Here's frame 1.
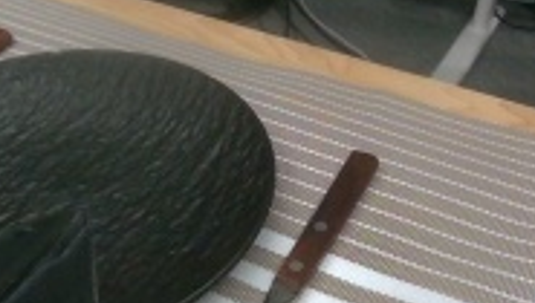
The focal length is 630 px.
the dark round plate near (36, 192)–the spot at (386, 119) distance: 196 millimetres
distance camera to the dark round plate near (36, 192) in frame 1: 304 millimetres
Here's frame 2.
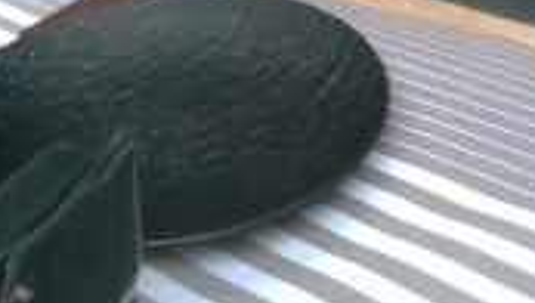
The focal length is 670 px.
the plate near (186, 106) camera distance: 352 millimetres
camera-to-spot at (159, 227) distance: 274 millimetres
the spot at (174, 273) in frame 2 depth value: 280 millimetres
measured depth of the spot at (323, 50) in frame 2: 367 millimetres
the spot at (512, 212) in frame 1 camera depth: 310 millimetres
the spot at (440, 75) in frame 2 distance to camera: 372 millimetres
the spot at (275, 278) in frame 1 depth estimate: 268 millimetres
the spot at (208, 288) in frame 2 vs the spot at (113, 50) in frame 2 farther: the spot at (113, 50) in frame 2
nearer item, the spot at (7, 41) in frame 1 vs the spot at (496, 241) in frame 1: the spot at (496, 241) in frame 1
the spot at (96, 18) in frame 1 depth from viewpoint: 472 millimetres
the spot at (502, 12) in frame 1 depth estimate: 1748 millimetres
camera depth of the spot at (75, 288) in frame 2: 78 millimetres
